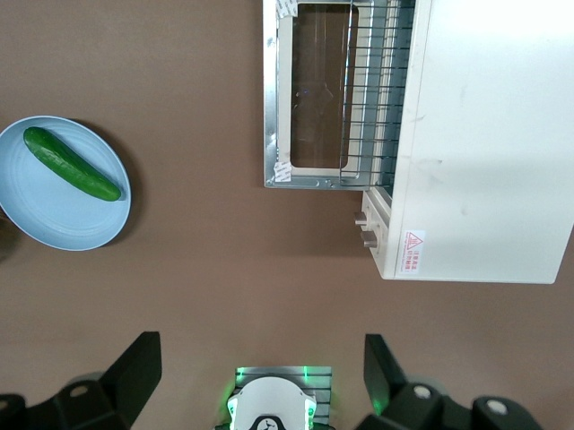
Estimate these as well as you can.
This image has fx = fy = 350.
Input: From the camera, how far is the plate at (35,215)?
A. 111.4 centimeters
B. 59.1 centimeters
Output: B
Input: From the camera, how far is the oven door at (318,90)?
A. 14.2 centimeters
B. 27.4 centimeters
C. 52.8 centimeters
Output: C
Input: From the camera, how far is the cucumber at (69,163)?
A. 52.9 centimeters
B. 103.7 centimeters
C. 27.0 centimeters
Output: A
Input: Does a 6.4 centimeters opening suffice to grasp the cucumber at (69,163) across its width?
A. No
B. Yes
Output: B
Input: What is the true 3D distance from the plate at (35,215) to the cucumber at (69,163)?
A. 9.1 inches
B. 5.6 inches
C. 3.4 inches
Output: B
